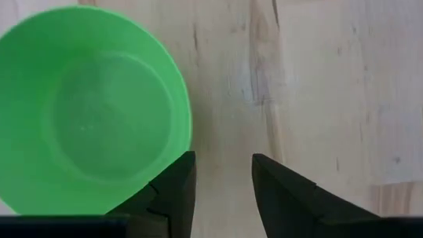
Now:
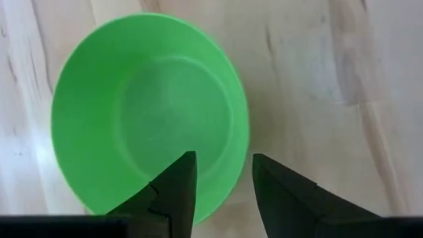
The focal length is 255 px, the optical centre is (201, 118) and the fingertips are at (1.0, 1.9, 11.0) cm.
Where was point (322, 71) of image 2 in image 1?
[239, 73]
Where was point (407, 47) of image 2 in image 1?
[305, 62]
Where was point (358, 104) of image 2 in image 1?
[264, 105]
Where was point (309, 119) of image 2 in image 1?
[224, 115]
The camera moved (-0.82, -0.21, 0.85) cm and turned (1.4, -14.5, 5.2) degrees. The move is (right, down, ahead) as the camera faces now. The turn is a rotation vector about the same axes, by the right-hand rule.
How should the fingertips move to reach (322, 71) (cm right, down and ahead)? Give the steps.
Same point in image 1: (239, 73)
Lens distortion: small, but the point shifts too little to triangulate reliably
Depth ≈ 15.0 cm
Right of the camera = (x - centre x) × depth / focal length = (322 - 201) × 15.0 / 255 = 7.1 cm
Down from the camera = (y - centre y) × depth / focal length = (71 - 118) × 15.0 / 255 = -2.8 cm
Offset = (right, down, depth) - fingertips = (7.1, -2.8, 15.0) - (1.0, 1.9, 11.0) = (6.1, -4.7, 4.0) cm
Between the fingers? no
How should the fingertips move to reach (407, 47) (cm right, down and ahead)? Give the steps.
Same point in image 1: (305, 62)
Lens distortion: small, but the point shifts too little to triangulate reliably
Depth ≈ 13.7 cm
Right of the camera ≈ 11.2 cm
Down from the camera ≈ -3.9 cm
Offset = (right, down, depth) - fingertips = (11.2, -3.9, 13.7) - (1.0, 1.9, 11.0) = (10.2, -5.8, 2.7) cm
Between the fingers? no
